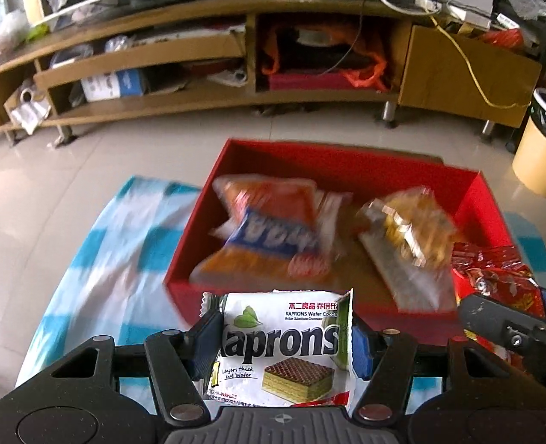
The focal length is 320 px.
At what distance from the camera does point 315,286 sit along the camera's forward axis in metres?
0.19

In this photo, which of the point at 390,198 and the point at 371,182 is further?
the point at 371,182

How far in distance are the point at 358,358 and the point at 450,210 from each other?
0.31m

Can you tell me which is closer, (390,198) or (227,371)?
(227,371)

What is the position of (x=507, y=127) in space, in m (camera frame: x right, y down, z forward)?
(0.875, -0.374, 0.935)

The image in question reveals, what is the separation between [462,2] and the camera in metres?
0.79

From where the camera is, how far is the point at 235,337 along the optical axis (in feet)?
0.42

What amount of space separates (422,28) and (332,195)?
61.3 cm

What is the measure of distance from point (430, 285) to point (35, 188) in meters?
1.11

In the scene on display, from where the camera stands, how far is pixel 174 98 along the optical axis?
34.32 inches

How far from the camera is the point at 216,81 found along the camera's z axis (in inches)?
36.37

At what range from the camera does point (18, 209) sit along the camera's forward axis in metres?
0.79

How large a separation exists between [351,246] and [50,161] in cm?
109.4

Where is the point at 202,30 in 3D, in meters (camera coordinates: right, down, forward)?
(-0.182, -0.489, 0.700)

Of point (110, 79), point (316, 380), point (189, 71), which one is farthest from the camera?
point (189, 71)

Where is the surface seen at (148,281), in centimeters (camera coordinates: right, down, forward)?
(-12.0, 5.5, 28.7)

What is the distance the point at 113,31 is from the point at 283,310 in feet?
2.96

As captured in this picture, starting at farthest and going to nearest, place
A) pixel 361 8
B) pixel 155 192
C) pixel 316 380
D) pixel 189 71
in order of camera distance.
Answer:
pixel 189 71 > pixel 361 8 > pixel 155 192 > pixel 316 380

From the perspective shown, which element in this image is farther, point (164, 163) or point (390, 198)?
point (164, 163)

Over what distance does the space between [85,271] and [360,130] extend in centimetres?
85.3

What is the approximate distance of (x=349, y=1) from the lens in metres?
0.66

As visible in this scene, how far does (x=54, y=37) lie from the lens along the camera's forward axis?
78.6 centimetres

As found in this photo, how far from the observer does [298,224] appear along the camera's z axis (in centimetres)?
22.5
